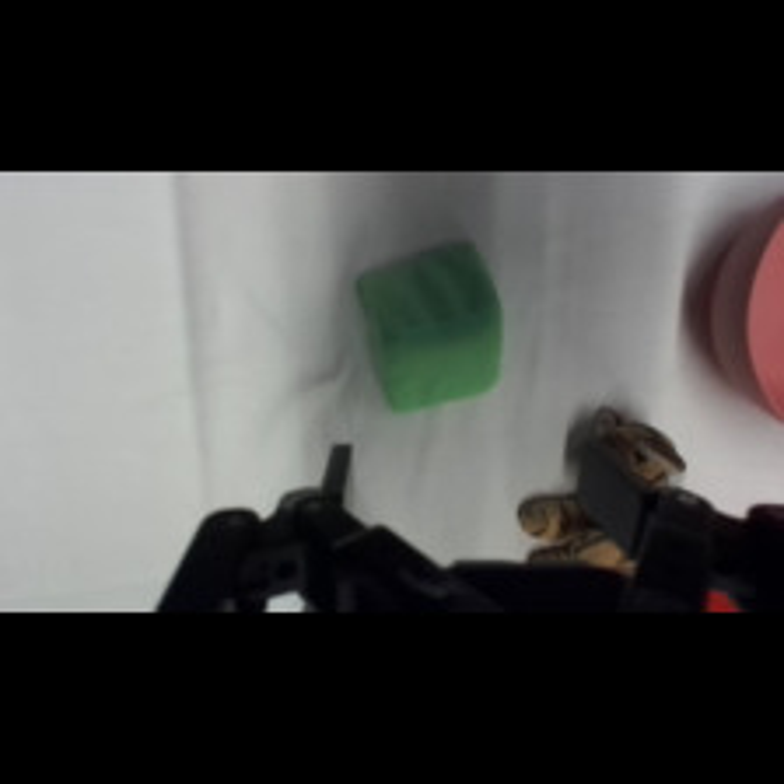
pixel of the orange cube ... Not visible.
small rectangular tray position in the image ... Not visible.
